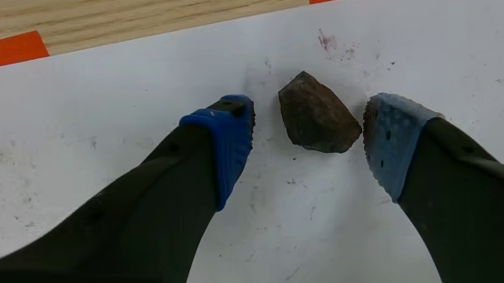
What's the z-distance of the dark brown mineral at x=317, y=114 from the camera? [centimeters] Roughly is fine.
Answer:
Depth: 10 cm.
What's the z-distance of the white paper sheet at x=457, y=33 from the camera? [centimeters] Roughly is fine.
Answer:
Depth: 11 cm.
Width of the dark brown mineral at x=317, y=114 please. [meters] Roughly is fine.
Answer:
0.03 m
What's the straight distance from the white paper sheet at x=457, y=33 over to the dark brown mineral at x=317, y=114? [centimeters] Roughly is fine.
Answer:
About 5 cm apart.
